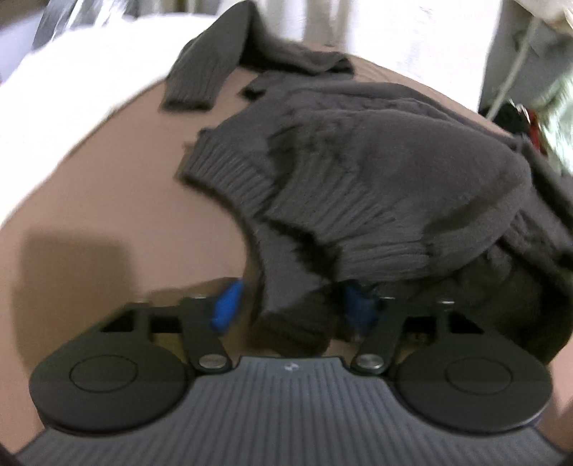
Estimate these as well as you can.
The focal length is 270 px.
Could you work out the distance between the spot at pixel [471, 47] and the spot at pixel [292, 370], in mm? 874
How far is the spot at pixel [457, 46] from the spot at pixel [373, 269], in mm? 779
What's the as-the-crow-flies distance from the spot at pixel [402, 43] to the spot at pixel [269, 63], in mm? 492
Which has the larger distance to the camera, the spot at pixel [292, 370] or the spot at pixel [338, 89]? spot at pixel [338, 89]
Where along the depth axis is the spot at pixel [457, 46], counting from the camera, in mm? 490
